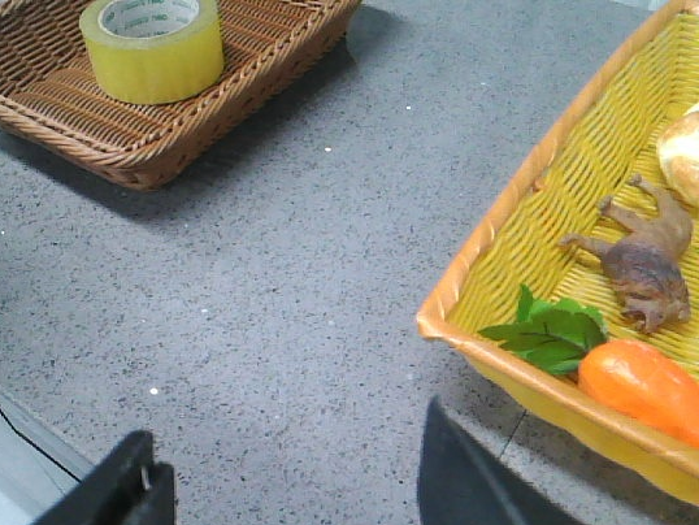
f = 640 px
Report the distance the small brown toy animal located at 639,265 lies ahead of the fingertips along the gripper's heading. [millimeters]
Roughly 245mm.
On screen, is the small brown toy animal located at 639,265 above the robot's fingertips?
Yes.
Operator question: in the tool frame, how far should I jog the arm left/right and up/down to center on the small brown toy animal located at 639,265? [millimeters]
Right 195mm, down 39mm.
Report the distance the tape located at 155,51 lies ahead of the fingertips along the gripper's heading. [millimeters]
Roughly 425mm.
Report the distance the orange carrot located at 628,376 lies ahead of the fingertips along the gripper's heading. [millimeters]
Roughly 173mm.
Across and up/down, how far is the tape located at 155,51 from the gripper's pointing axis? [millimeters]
Left 100mm, up 74mm.
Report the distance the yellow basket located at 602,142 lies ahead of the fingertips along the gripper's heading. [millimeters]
Roughly 341mm.
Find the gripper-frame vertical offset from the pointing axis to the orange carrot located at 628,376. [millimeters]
Down 70mm.
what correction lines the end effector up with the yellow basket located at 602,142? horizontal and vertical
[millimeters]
Right 209mm, up 17mm.
